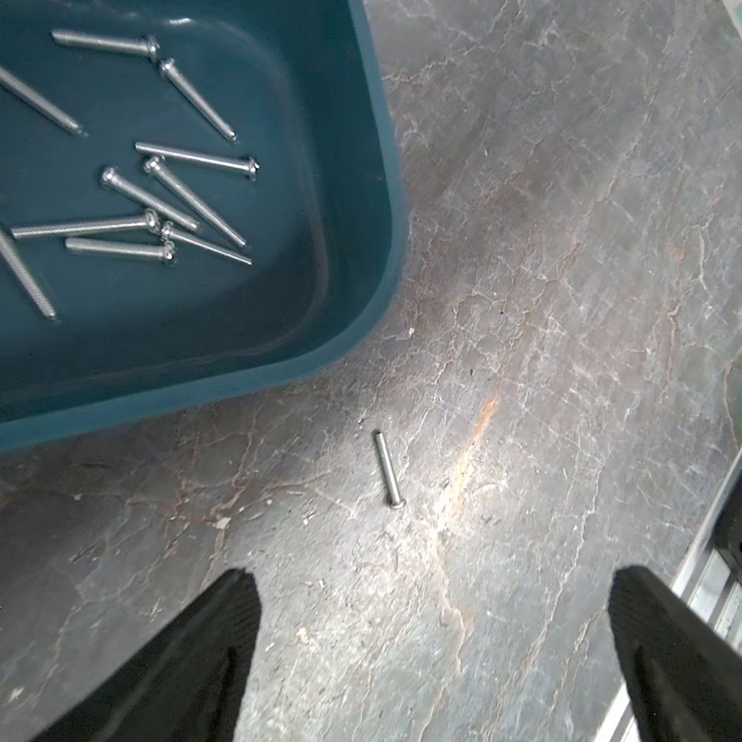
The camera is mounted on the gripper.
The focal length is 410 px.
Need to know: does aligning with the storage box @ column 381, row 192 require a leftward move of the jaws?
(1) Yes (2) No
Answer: (1)
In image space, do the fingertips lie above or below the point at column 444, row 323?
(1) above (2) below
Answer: (2)
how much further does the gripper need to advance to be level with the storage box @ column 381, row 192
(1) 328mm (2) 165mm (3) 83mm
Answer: (3)
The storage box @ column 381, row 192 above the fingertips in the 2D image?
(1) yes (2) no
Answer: (1)
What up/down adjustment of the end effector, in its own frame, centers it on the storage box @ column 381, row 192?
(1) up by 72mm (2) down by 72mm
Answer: (1)
